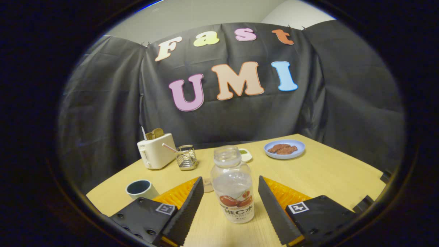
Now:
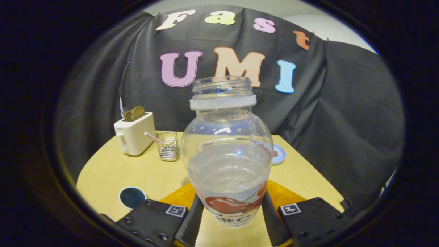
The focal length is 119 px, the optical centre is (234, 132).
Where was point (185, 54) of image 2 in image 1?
[189, 79]
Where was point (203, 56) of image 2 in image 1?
[205, 77]
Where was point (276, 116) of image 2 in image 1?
[289, 116]
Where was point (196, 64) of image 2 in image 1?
[201, 86]
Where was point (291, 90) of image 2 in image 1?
[295, 86]
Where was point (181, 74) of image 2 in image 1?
[191, 98]
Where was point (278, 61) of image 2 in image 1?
[272, 64]
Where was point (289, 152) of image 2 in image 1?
[311, 145]
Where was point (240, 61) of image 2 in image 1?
[237, 74]
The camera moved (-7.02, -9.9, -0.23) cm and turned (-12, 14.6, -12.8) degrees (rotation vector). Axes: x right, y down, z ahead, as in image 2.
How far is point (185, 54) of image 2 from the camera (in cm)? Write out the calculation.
In image 1: (189, 79)
Lens distortion: too large to triangulate
Estimated depth ≈ 57.3 cm
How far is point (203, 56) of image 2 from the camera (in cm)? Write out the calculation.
In image 1: (205, 77)
Lens distortion: too large to triangulate
Estimated depth ≈ 60.0 cm
